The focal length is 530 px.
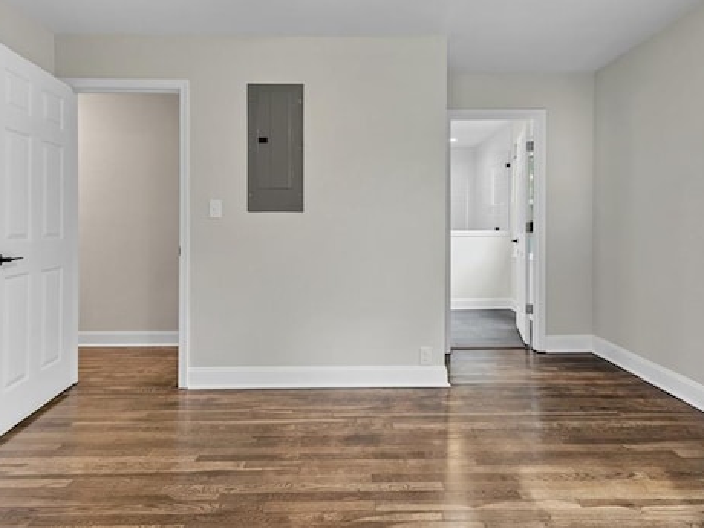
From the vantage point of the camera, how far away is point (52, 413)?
3.12m

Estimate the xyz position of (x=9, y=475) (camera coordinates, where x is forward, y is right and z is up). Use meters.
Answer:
(2.33, -1.46, -0.90)

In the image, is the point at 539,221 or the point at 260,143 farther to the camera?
the point at 539,221

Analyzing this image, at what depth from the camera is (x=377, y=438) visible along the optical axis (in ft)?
8.86

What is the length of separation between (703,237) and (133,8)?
11.7ft

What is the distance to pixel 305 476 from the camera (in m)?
2.29

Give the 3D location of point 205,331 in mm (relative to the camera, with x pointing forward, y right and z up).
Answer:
(3602, -977, -447)

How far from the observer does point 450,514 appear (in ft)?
6.48

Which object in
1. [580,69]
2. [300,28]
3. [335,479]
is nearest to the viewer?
[335,479]

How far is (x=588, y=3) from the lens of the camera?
9.76 feet

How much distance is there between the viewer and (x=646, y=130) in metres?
3.62

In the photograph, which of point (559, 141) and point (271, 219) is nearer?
point (271, 219)

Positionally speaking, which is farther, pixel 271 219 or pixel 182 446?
pixel 271 219

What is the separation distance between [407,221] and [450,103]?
4.62ft

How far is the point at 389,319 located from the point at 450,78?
7.06 feet

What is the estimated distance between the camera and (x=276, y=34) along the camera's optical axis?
3465 mm

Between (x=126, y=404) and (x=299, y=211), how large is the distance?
5.24 ft

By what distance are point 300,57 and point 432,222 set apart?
1411 mm

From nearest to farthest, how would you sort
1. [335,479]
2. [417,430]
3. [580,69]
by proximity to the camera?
[335,479], [417,430], [580,69]

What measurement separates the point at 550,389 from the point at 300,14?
112 inches

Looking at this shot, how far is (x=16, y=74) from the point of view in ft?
9.30

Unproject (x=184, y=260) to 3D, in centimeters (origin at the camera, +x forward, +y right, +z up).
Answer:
(357, -111, 2)

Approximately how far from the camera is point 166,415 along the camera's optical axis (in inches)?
122
